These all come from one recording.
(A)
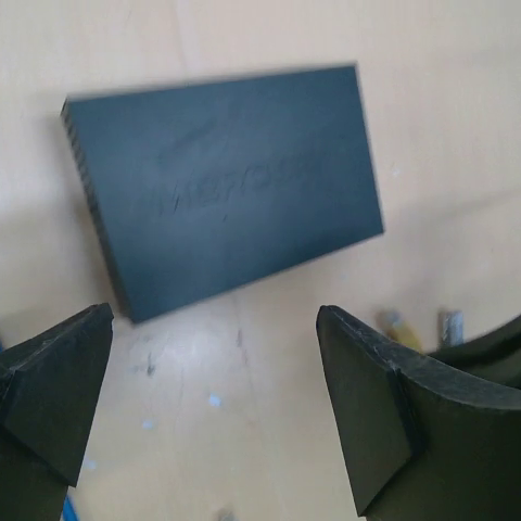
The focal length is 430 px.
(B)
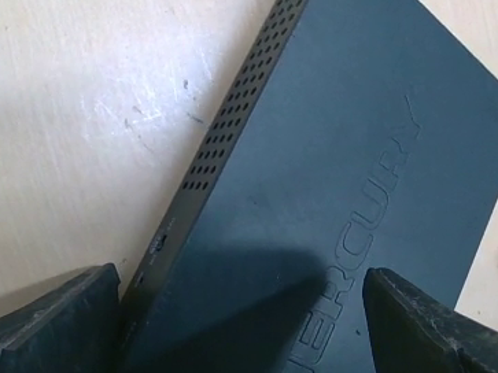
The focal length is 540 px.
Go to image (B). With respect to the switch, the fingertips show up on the left side of the frame.
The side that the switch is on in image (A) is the left.
